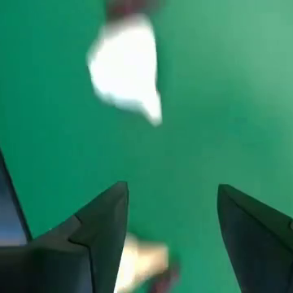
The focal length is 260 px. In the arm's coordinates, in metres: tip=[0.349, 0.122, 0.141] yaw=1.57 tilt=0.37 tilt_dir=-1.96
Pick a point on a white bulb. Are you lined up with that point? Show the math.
White bulb: at (125, 69)
Where the gripper would land: (214, 136)
Offset right in the image ~ -0.068 m
Offset up in the image ~ 0.057 m
Image right, in the arm's axes = (cos(yaw), sin(yaw)) = (cos(1.57), sin(1.57)) = (0.001, 1.000)
Image up, in the arm's axes = (-sin(yaw), cos(yaw)) = (-1.000, 0.001)
Move = offset right * image right + offset up * image up = -0.068 * (0.001, 1.000) + 0.057 * (-1.000, 0.001) = (-0.057, -0.068) m
Target = tip + move = (0.349, 0.122) + (-0.057, -0.068) = (0.292, 0.054) m
Length of the move = sqrt((-0.057)**2 + (-0.068)**2) = 0.089 m
Lined up (within 0.02 m)? 0.089 >= 0.02, so no
